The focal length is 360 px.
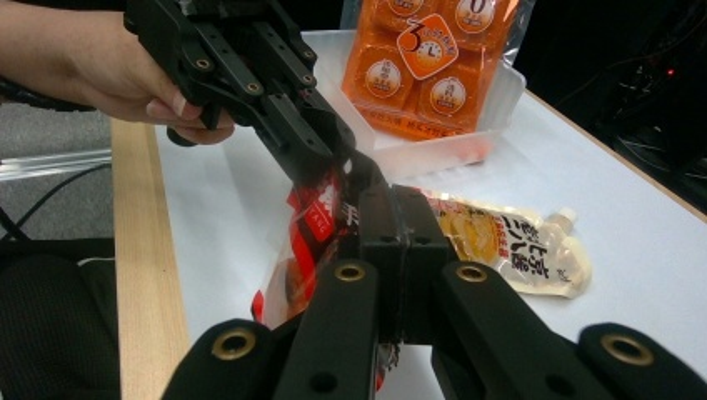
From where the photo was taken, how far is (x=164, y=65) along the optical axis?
176mm

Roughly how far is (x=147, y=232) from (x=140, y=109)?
0.345 feet

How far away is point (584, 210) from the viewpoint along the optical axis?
0.364 meters

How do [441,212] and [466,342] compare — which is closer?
[466,342]

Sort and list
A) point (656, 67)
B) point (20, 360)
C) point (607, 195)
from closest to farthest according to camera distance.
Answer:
point (20, 360) < point (607, 195) < point (656, 67)

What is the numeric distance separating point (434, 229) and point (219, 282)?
0.682 ft

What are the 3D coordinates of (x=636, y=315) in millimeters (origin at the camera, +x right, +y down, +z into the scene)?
(224, 91, 283)

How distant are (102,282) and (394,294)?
295 millimetres

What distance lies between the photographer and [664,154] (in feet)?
5.186

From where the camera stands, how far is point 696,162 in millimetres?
1327

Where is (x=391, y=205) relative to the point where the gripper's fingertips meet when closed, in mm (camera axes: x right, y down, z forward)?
(2, -7, -12)

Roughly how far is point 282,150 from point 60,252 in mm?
277

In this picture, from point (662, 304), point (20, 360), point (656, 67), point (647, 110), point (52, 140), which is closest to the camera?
point (20, 360)

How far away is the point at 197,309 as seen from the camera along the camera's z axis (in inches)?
9.39

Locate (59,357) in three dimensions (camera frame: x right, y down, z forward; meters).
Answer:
(-0.194, 0.104, 0.239)

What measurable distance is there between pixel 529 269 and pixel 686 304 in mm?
140

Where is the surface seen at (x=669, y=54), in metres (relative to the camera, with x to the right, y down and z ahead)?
(1.369, -0.632, 1.551)

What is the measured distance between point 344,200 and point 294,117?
1.99 inches

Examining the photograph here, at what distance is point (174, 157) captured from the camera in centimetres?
33.6

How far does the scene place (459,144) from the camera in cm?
34.3

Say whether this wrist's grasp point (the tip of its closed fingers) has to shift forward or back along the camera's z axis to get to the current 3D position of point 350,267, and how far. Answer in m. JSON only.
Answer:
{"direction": "back", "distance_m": 0.037}

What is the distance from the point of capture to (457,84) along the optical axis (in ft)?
1.189

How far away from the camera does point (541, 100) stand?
0.560 m

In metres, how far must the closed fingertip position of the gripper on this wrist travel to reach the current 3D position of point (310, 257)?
0.035

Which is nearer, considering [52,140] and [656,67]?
[52,140]

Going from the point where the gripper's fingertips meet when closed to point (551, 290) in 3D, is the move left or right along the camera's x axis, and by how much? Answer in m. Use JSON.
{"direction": "right", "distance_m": 0.143}
